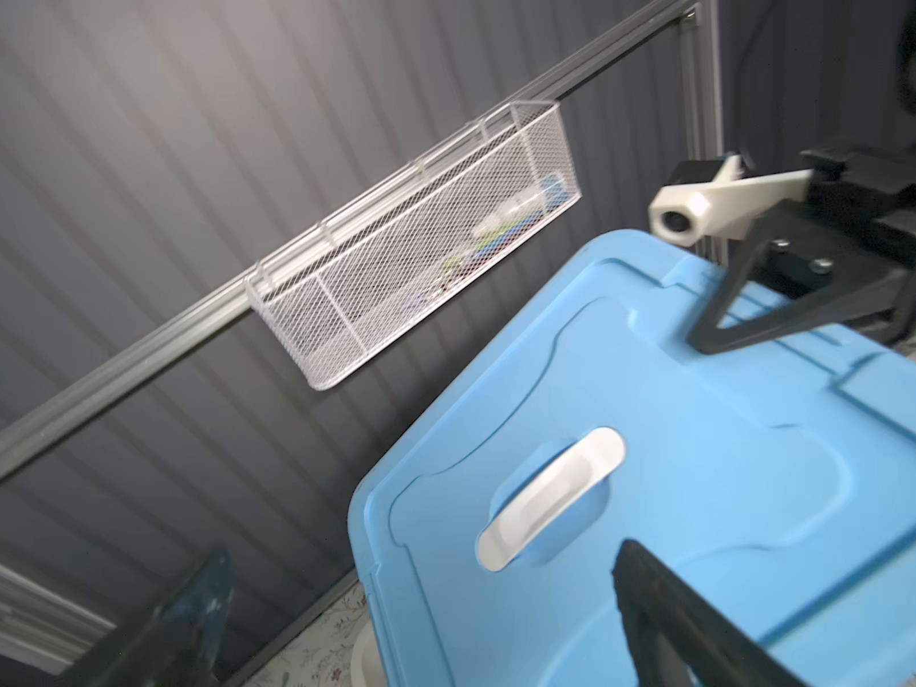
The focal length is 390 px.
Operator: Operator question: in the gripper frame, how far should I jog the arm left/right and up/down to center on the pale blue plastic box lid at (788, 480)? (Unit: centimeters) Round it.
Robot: 16 centimeters to the right, 4 centimeters down
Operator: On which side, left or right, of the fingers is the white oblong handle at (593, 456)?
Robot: right
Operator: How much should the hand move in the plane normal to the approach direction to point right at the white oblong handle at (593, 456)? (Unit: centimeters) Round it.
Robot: 11 centimeters to the right, 7 centimeters down
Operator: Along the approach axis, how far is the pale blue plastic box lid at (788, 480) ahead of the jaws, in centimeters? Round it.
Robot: 6 centimeters
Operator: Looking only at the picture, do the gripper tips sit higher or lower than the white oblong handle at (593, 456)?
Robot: lower
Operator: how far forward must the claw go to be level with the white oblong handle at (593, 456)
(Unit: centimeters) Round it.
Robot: 11 centimeters
